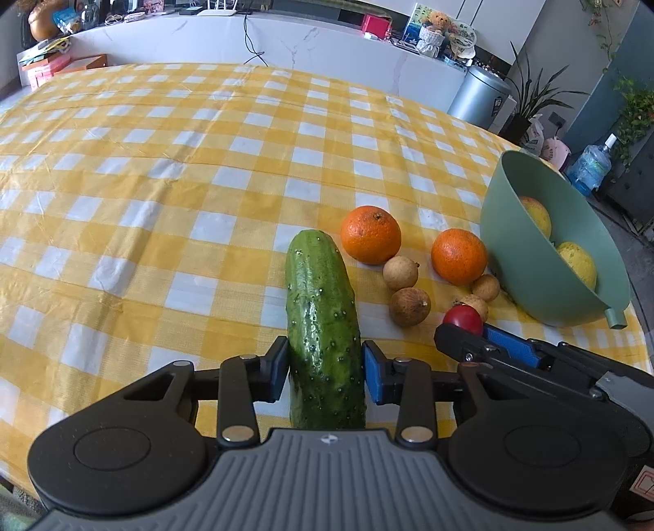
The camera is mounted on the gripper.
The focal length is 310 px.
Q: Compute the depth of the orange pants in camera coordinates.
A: I'd need a view that shows the orange pants, and this one doesn't.
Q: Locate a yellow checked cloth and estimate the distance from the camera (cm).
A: (164, 184), 22.6 cm
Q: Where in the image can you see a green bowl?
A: (527, 270)
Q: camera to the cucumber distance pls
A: 14.1 cm.
